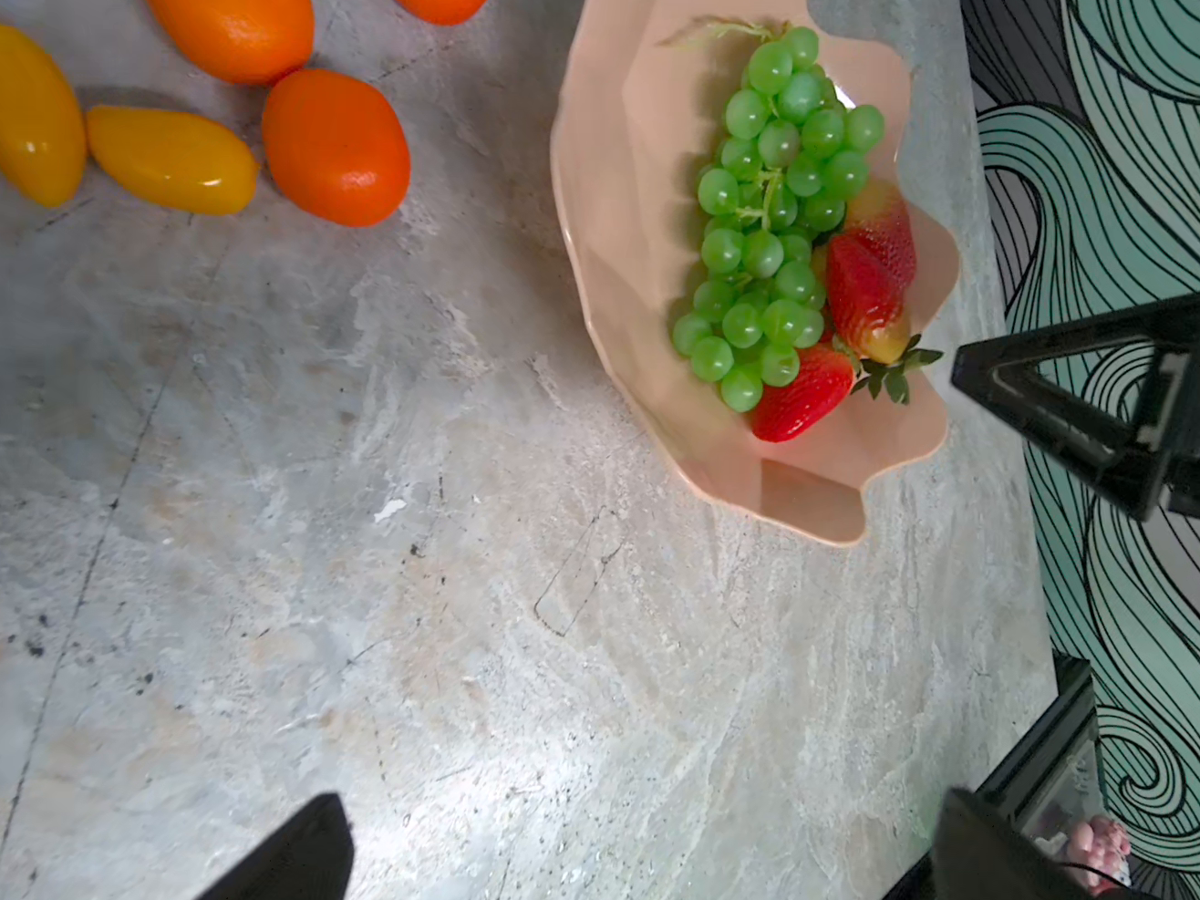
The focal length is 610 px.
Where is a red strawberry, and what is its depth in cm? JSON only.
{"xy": [800, 403], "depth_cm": 27.9}
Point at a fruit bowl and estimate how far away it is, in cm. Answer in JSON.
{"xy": [648, 84], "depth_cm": 26.5}
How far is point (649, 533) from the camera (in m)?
0.284
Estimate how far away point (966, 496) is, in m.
0.466
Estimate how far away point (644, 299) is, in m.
0.278
